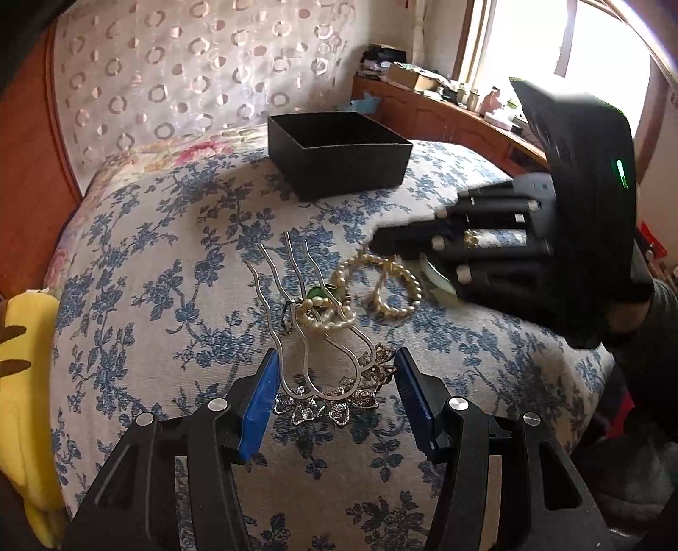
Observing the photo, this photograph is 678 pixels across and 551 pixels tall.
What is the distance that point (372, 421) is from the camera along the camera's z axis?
129 mm

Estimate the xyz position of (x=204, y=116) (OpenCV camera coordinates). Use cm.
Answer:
(-101.2, -129.6, 145.5)

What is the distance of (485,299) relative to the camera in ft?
0.355

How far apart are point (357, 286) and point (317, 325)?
0.192ft

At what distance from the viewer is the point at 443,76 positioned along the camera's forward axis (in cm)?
140.0

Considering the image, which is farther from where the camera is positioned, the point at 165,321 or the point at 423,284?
the point at 423,284

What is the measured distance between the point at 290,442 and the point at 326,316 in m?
0.071

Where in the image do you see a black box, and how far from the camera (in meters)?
(339, 153), 0.215 meters

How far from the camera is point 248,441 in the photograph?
0.068 meters

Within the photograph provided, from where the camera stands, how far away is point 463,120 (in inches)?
45.40

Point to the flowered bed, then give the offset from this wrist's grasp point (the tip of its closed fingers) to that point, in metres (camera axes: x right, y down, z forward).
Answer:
(169, 271), offset (-0.133, -0.048, 0.044)

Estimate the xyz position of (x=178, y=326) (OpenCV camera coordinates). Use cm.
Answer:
(-10.7, 2.5, 14.9)

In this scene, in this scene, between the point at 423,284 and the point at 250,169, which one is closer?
the point at 423,284

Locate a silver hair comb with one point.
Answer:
[311,339]

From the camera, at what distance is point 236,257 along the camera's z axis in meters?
0.191

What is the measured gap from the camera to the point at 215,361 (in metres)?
0.139

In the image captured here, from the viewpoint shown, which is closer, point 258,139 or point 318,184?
point 318,184

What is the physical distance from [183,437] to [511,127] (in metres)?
1.835

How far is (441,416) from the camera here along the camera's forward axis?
0.073 m

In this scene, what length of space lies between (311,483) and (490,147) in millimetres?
1561
